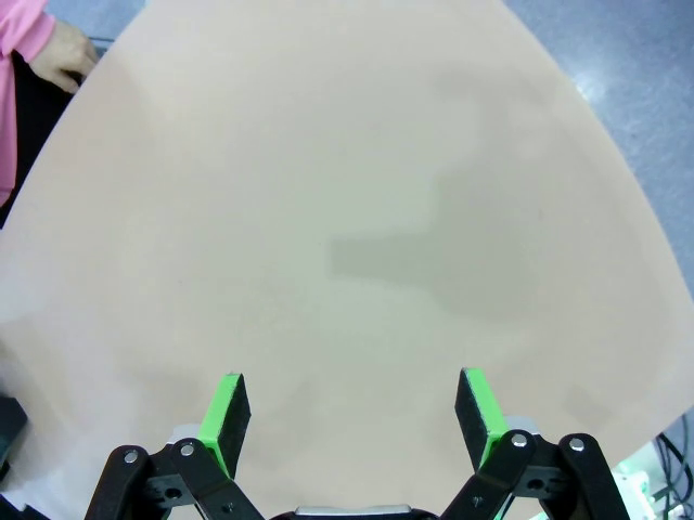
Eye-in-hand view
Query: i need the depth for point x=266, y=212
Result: From the lens, point x=266, y=212 is about 28.2 cm away.
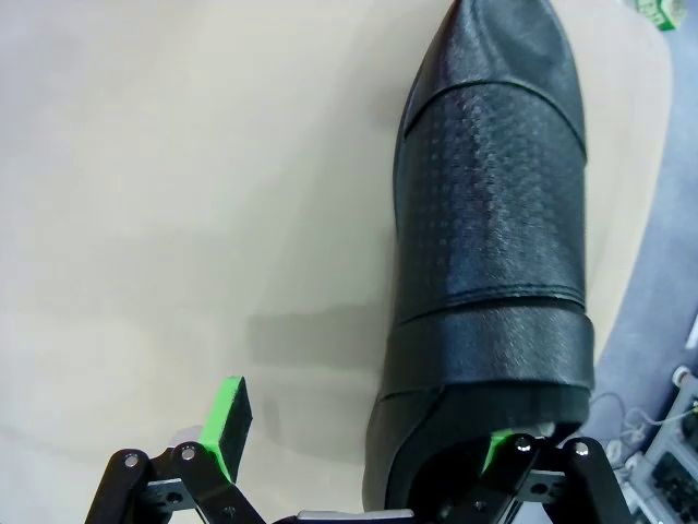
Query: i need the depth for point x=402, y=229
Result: From the lens, point x=402, y=229 is about 14.3 cm away.
